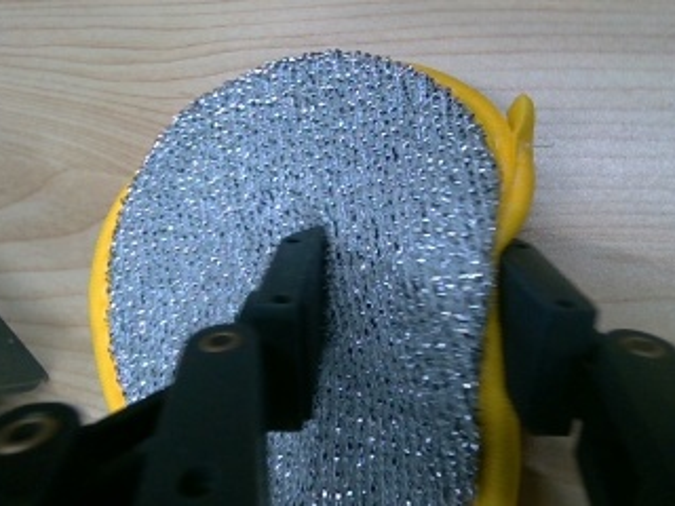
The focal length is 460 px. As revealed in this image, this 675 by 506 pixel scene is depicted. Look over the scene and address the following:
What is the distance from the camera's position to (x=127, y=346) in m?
0.111

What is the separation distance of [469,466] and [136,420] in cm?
5.6

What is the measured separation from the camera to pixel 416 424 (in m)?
0.085

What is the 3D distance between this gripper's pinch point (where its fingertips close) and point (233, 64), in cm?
8.9

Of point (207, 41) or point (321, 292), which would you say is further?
point (207, 41)

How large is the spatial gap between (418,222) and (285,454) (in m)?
0.052

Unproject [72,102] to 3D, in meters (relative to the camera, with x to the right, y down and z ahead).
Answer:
(-0.095, -0.054, 0.169)

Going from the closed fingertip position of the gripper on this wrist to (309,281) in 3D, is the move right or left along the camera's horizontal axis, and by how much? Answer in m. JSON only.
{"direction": "left", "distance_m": 0.020}

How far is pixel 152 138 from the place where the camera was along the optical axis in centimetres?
15.4

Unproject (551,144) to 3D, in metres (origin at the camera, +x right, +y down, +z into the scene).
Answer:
(0.053, -0.027, 0.110)

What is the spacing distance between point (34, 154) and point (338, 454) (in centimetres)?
15.7

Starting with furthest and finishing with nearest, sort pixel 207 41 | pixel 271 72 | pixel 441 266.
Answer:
pixel 207 41, pixel 271 72, pixel 441 266

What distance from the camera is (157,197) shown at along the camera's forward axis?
0.113 m

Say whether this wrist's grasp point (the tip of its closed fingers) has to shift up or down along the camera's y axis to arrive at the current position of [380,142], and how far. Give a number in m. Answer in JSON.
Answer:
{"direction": "up", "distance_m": 0.029}

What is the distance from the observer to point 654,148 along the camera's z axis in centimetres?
10.2

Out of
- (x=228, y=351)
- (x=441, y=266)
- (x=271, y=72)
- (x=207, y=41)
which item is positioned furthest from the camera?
(x=207, y=41)

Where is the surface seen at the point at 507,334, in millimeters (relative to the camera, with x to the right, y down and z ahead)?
(29, 14, 77)

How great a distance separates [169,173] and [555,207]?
9.4 cm

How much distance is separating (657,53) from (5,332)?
21.1cm

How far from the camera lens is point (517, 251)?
82 mm

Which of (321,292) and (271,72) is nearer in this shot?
(321,292)

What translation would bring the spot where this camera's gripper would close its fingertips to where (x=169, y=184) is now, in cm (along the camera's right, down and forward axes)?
(-5.6, -2.3, 0.1)

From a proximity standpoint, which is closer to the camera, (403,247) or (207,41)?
(403,247)

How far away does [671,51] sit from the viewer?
0.338ft

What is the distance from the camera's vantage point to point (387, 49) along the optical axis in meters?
0.129

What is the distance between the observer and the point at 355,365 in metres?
0.089

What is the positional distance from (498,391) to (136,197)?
9.4cm
